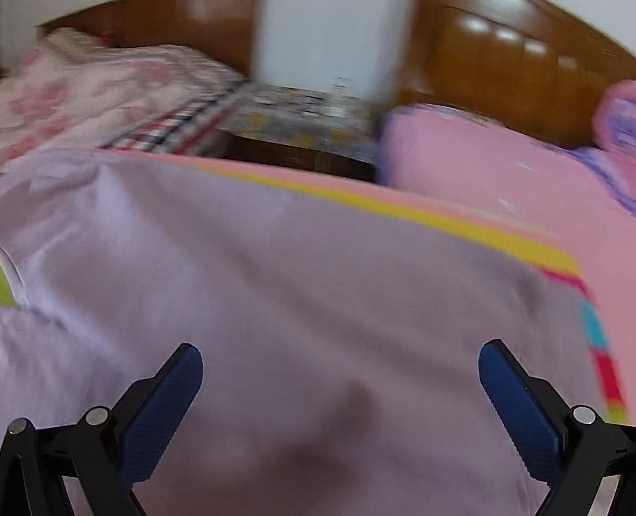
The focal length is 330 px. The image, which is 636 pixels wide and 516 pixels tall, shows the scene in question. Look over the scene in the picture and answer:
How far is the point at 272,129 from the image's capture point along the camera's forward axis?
1.038 metres

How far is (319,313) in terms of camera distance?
9.25 inches

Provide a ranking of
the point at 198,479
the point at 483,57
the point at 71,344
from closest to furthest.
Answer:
the point at 198,479 → the point at 71,344 → the point at 483,57

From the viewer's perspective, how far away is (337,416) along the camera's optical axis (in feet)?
0.599

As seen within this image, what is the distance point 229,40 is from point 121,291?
1.406m

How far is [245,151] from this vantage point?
1.070m

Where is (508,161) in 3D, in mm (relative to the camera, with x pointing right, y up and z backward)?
(534, 273, -802)

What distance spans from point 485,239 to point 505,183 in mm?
462

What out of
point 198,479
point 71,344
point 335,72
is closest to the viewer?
point 198,479

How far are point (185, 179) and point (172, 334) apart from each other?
194 millimetres

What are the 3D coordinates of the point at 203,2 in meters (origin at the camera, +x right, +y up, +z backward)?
(-0.525, 1.105, -1.068)

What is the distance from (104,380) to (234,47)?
146.7cm

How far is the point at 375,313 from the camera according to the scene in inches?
9.47

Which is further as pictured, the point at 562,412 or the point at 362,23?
the point at 362,23

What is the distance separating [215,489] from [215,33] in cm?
156.7

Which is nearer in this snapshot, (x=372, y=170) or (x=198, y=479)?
(x=198, y=479)

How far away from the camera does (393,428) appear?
0.176 m

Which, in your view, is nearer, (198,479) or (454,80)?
(198,479)

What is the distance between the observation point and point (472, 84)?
1039 millimetres

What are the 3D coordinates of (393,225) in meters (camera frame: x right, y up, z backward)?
(0.071, 0.030, -0.308)

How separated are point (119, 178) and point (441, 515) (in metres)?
0.411

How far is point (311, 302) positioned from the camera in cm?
24.1

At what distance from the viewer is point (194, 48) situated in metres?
1.222
